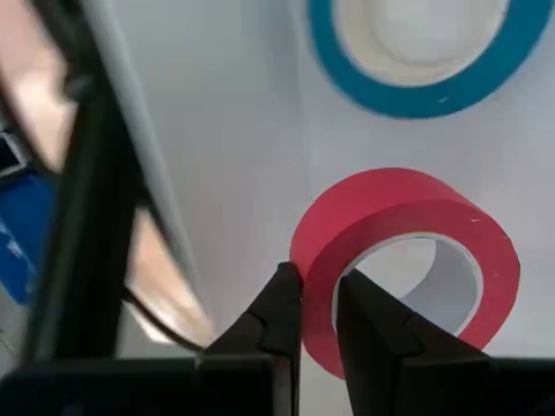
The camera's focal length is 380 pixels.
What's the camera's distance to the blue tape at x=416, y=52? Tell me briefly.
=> It's roughly 0.131 m from the lens.
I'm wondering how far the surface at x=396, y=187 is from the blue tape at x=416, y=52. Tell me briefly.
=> Around 0.061 m, point to point.
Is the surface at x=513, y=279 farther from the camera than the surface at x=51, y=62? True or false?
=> false
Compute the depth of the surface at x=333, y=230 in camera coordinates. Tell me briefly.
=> The surface at x=333, y=230 sits about 0.096 m away.
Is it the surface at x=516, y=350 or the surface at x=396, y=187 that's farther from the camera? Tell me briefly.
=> The surface at x=516, y=350, I'd say.
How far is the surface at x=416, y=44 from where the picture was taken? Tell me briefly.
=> Maybe 0.130 m.
